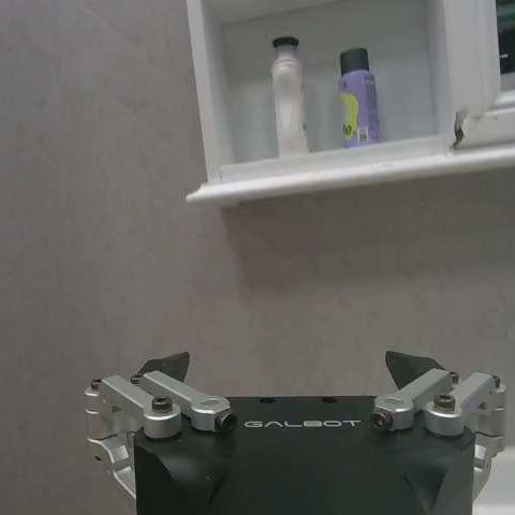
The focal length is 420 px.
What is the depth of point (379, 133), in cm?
49.5
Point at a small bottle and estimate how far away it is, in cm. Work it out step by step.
Pixel: (356, 85)
Opposite edges: (341, 99), (375, 96)
Apparent span = √((375 − 341)² + (99 − 96)²) = 34 px
Physical span ≈ 4.0 cm
Distance from the camera = focal length × physical span ÷ apparent span = 420 × 4.0 ÷ 34 = 49.4 cm
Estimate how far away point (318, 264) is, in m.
0.575
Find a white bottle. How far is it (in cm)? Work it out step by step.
Pixel: (288, 70)
Opposite edges: (273, 97), (302, 95)
Apparent span = √((302 − 273)² + (97 − 95)²) = 29 px
Physical span ≈ 3.4 cm
Distance from the camera = focal length × physical span ÷ apparent span = 420 × 3.4 ÷ 29 = 49.2 cm
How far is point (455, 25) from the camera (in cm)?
41.9
